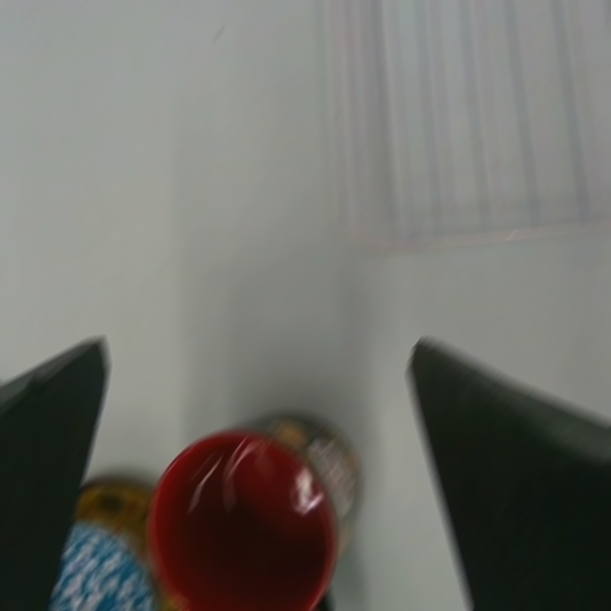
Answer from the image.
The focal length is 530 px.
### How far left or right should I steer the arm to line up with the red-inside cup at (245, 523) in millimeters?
Left 11 mm.

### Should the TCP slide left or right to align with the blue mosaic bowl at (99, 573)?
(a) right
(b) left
(b)

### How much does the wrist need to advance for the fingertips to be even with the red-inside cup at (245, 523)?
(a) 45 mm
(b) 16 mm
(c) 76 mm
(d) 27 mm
(b)

